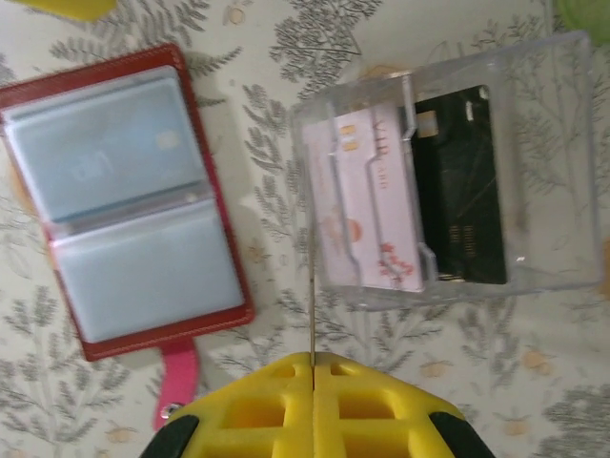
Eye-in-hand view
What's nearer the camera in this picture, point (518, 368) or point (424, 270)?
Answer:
point (424, 270)
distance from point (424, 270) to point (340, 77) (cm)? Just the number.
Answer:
11.1
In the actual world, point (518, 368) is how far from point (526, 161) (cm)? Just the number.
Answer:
12.7
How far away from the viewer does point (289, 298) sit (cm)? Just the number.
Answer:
22.1
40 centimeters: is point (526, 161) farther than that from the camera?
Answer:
Nope
